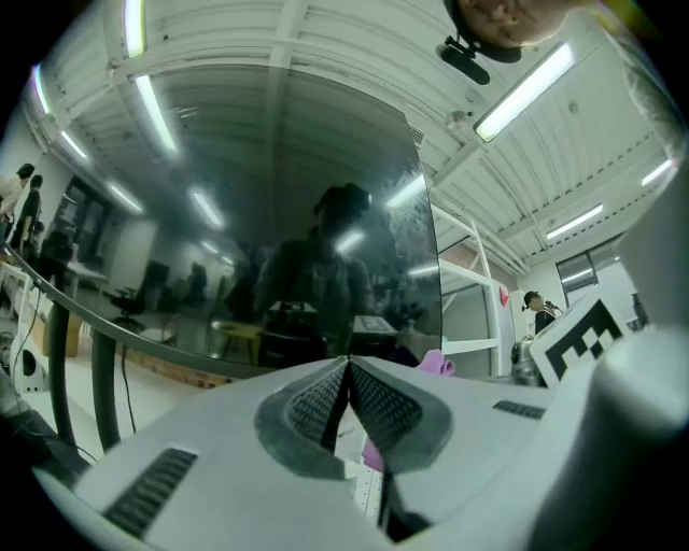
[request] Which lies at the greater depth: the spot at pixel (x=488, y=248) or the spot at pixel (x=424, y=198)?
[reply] the spot at pixel (x=488, y=248)
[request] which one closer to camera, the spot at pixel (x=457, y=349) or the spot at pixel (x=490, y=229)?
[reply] the spot at pixel (x=457, y=349)
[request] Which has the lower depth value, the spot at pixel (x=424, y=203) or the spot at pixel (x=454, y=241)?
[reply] the spot at pixel (x=424, y=203)
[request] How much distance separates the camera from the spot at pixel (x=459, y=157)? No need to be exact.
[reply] 1.2 meters
